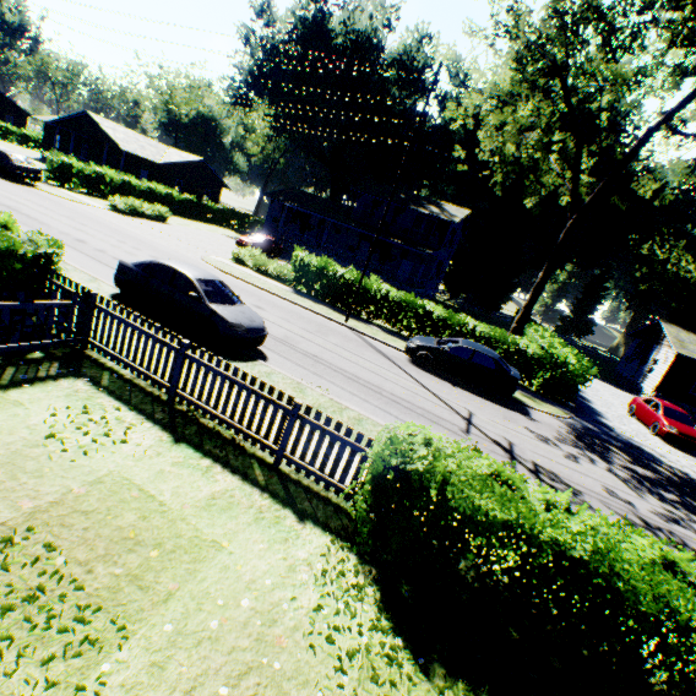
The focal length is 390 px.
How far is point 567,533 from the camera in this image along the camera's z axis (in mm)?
4902

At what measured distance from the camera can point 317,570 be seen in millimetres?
5084

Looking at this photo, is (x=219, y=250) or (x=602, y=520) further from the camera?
(x=219, y=250)

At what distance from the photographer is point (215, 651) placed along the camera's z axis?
3751 mm

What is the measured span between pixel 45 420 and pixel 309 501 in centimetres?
418

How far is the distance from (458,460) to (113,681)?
14.1 feet

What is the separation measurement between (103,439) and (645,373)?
40.8 m

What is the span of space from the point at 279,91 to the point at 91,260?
49920 millimetres

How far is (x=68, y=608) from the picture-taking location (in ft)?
11.9

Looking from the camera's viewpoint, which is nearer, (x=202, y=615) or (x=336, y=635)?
(x=202, y=615)

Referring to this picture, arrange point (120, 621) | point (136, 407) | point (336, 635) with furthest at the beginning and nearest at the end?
1. point (136, 407)
2. point (336, 635)
3. point (120, 621)

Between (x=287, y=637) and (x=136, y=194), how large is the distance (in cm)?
4230

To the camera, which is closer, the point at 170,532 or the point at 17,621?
the point at 17,621

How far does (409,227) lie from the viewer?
39.9 meters

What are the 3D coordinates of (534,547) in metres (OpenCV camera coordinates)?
(2.26, 2.41, 4.81)

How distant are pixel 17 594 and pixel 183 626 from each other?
1524 mm

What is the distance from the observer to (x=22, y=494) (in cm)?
455

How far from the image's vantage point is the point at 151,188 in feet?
124

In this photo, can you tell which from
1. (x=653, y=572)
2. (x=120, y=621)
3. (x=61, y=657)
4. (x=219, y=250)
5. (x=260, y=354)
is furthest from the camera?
(x=219, y=250)

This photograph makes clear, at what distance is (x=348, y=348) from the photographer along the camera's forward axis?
51.7ft

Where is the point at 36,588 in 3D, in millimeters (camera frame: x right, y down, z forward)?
(-2999, 2312, 3681)

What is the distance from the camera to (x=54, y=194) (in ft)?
84.2

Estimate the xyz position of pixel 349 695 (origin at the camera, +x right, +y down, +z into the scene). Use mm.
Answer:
(13, 3401, 3831)
